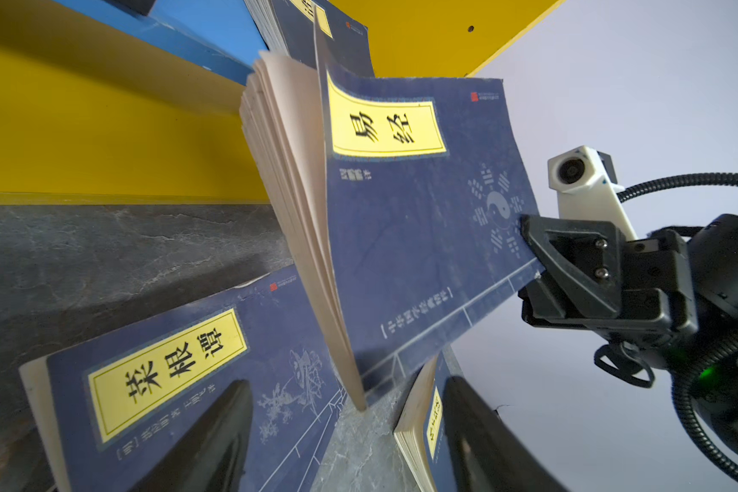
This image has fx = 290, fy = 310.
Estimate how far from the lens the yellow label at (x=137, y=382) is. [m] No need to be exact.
0.15
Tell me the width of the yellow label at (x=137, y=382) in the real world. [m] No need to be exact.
0.03
